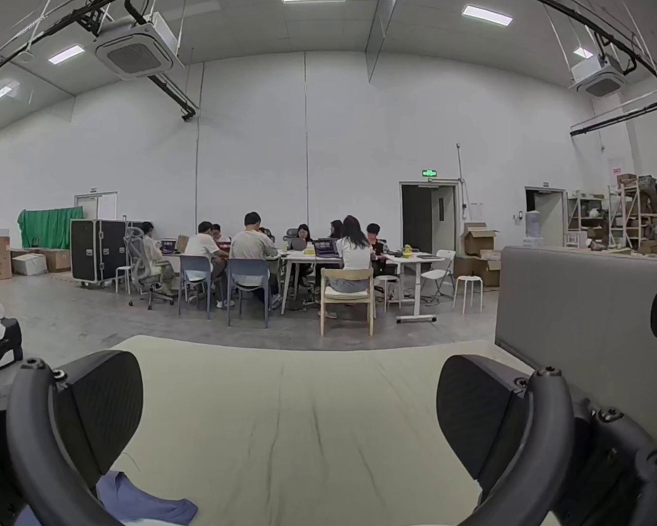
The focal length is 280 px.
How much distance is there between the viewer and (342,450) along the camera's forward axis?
70.3cm

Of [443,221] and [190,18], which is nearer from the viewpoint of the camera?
[190,18]

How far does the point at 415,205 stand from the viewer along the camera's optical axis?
6.952m

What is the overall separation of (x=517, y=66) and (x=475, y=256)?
5.789m

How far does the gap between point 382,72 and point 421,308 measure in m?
5.541

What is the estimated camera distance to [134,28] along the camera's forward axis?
5.886ft

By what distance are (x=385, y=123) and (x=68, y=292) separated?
7485 millimetres

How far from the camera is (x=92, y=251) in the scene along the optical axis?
382.1cm

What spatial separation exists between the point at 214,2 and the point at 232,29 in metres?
0.979

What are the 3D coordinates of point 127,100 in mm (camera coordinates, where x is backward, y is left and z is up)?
(-5365, 5448, 4318)

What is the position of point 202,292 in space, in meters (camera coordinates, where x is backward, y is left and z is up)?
(-4.073, 1.934, -0.508)

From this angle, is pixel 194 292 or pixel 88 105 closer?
pixel 194 292

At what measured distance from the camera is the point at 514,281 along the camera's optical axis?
1.194m

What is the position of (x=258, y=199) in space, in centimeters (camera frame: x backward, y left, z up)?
(-592.7, 154.4, 139.0)

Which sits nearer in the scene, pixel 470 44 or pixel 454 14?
pixel 454 14

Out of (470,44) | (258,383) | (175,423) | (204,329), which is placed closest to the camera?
(175,423)

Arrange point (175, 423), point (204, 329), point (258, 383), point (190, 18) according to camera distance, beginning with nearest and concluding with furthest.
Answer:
point (175, 423)
point (258, 383)
point (204, 329)
point (190, 18)

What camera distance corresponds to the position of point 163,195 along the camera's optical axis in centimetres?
577.8

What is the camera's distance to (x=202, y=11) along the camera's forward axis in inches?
140.78

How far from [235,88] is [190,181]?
8.411 feet

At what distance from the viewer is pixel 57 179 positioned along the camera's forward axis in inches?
214.67

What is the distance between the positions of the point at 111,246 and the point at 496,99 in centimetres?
990.6

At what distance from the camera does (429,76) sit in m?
5.787
